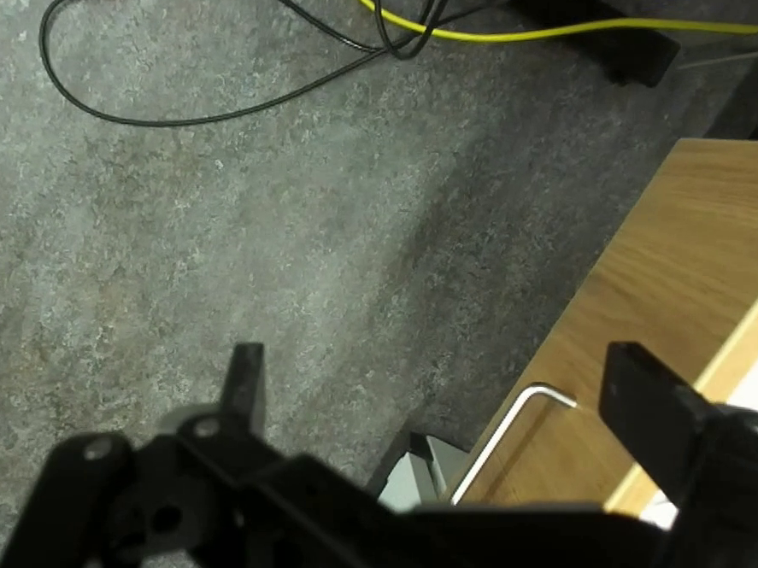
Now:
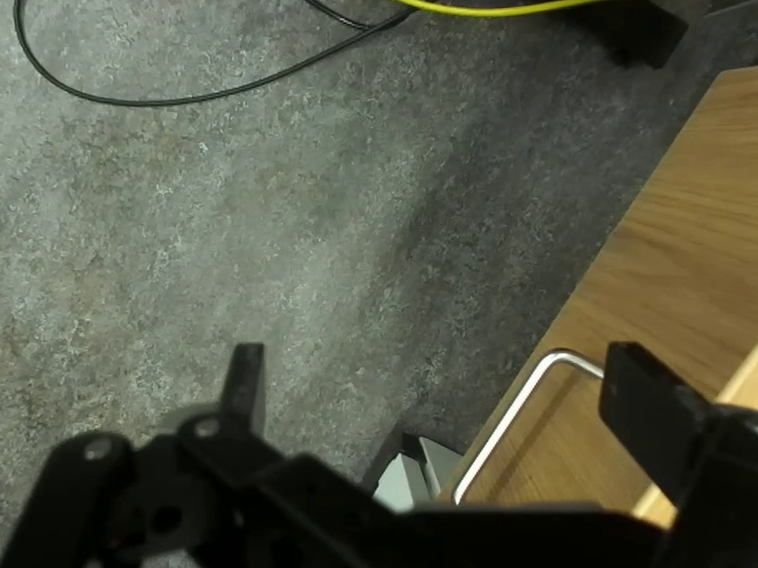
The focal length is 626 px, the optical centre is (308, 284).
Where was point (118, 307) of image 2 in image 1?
[140, 315]
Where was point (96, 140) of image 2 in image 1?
[118, 158]
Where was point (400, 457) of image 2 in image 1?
[408, 455]
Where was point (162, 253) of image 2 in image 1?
[181, 263]
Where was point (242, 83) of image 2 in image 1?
[255, 103]
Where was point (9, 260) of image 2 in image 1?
[37, 271]
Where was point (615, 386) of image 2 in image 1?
on the gripper
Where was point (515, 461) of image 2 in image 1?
[502, 475]
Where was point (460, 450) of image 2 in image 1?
[465, 448]
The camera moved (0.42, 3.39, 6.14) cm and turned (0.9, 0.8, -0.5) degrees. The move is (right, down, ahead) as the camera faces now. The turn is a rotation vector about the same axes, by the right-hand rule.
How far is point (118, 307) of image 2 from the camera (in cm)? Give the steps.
Same point in image 1: (140, 315)
Lens distortion: small
Corrected for the turn = (140, 315) rotated by (-0.9, -0.8, 0.5) degrees = (130, 323)
Disparity in y = 323 − 307 = 16 px
Pixels from centre = 323 − 284 = 39 px
Depth = (focal length × move down − pixels from centre × move ahead) ÷ disparity = (626 × 3.39 − 39 × 6.14) ÷ 16 = (2122.14 − 239.46) ÷ 16 = 1882.68 ÷ 16 = 117.7 cm
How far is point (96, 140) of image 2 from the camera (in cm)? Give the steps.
Same point in image 1: (118, 158)
Lens distortion: small
Corrected for the turn = (118, 158) rotated by (-0.9, -0.8, 0.5) degrees = (110, 166)
Disparity in y = 166 − 140 = 26 px
Pixels from centre = 166 − 284 = -118 px
Depth = (focal length × move down − pixels from centre × move ahead) ÷ disparity = (626 × 3.39 − (-118) × 6.14) ÷ 26 = (2122.14 − (-724.52)) ÷ 26 = 2846.66 ÷ 26 = 109.5 cm
